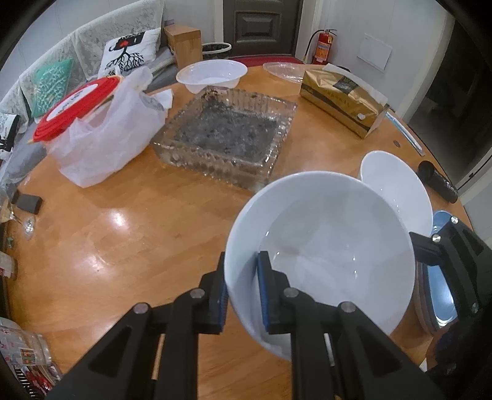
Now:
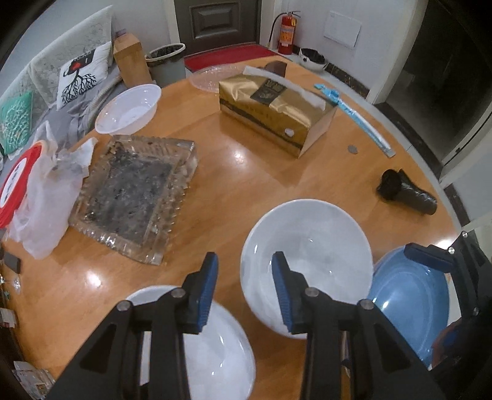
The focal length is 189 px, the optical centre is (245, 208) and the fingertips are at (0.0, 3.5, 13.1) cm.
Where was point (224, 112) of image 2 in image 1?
[303, 96]
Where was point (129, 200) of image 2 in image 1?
[224, 139]
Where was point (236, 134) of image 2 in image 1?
[314, 113]
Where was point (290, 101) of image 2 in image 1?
[362, 95]
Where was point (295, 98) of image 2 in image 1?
[365, 94]
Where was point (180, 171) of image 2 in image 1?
[287, 122]
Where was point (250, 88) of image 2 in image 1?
[331, 80]
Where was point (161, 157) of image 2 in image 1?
[258, 112]
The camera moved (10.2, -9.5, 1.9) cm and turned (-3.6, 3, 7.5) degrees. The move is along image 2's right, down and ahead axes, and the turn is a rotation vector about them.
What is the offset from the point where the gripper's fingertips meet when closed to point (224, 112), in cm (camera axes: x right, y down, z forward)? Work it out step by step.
Same point in image 1: (303, 96)
Lens distortion: too large to triangulate
Depth by eye ≈ 28.5 cm
Right of the camera ≈ -3.4 cm
Down from the camera ≈ -15.9 cm
Offset = (right, down, depth) - fingertips = (-3.4, -15.9, 28.5) - (0.0, 3.5, 13.1) = (-3.4, -19.4, 15.4) cm
Is that point where the fingertips would close? no
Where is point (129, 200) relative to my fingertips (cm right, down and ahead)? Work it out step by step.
Same point in image 1: (224, 139)
Lens distortion: too large to triangulate
Depth by eye ≈ 22.1 cm
Right of the camera ≈ -15.6 cm
Down from the camera ≈ -1.1 cm
Offset = (right, down, depth) - fingertips = (-15.6, -1.1, 22.1) - (0.0, 3.5, 13.1) = (-15.6, -4.6, 9.0) cm
Is that point where the fingertips would close? no
